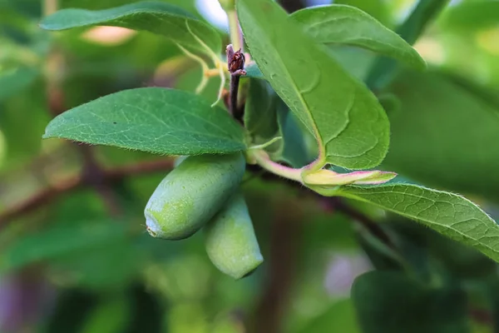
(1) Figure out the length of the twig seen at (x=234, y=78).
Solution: roughly 1.2 cm
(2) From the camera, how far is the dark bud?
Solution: roughly 14.0 cm
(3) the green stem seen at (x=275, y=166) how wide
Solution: roughly 0.2 cm
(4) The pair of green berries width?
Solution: roughly 2.1 cm
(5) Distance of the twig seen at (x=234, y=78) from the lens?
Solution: roughly 14.2 cm
